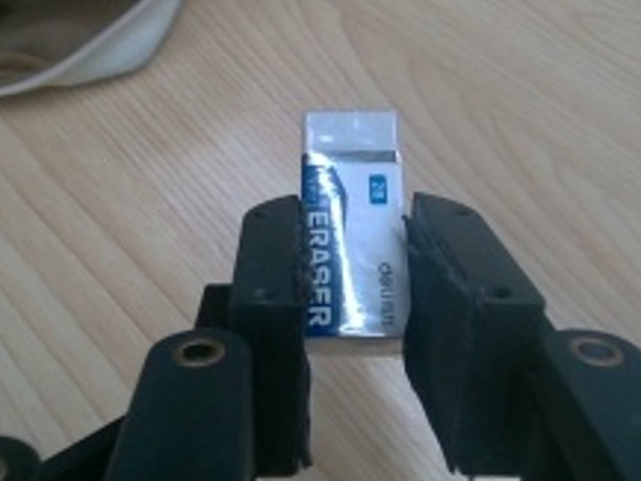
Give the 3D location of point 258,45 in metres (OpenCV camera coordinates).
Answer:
(-0.020, -0.063, 0.204)

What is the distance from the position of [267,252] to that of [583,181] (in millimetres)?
122

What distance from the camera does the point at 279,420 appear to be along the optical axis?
2.97 inches

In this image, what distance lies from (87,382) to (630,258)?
0.458ft

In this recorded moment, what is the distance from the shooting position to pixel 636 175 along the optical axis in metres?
0.175

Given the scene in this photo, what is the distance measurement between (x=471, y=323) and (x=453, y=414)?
0.013m

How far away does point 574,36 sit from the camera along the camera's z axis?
0.198m

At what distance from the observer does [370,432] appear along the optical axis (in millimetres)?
149

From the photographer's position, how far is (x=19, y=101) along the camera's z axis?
201mm

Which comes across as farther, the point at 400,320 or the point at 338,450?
the point at 338,450

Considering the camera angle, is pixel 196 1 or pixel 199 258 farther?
pixel 196 1

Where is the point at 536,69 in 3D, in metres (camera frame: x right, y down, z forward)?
(0.065, -0.052, 0.194)

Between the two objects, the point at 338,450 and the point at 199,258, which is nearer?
the point at 338,450

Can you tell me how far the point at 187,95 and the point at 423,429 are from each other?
4.71 inches

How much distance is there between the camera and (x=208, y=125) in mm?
191

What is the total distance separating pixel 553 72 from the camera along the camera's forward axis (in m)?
0.193

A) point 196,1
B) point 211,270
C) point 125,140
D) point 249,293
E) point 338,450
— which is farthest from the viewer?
point 196,1

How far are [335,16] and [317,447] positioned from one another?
5.32 inches

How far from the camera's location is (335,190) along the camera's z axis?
0.307 ft

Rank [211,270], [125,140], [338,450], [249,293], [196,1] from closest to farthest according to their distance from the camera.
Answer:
[249,293] → [338,450] → [211,270] → [125,140] → [196,1]

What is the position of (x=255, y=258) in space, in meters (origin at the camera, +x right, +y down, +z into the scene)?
(-0.008, 0.002, 0.082)

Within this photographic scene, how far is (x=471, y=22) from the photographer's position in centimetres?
20.4
